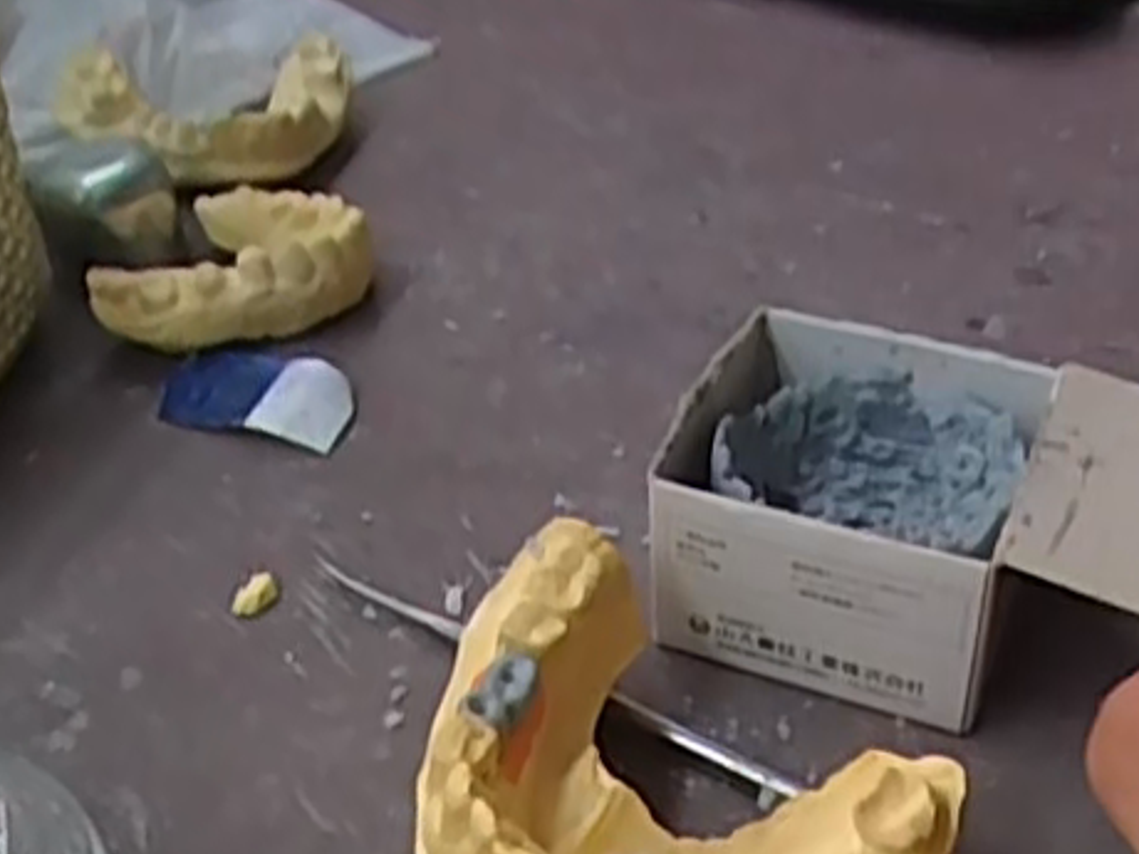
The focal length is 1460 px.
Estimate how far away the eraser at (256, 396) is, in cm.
29.4
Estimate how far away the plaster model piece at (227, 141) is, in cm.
36.9
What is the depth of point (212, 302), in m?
0.312
